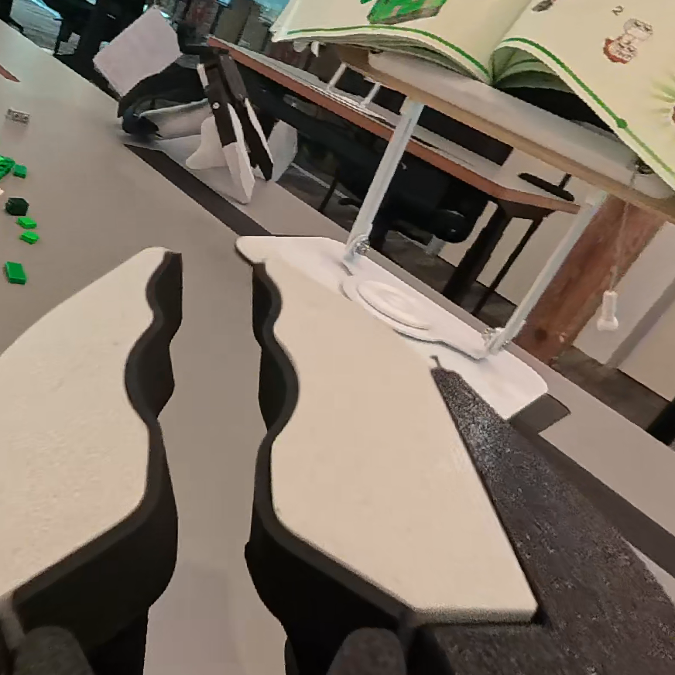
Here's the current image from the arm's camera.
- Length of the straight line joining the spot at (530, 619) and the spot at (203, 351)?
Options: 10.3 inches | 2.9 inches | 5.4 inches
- 10.3 inches
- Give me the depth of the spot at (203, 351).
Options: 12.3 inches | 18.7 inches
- 12.3 inches
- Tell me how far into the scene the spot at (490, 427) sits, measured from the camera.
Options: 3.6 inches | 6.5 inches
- 3.6 inches
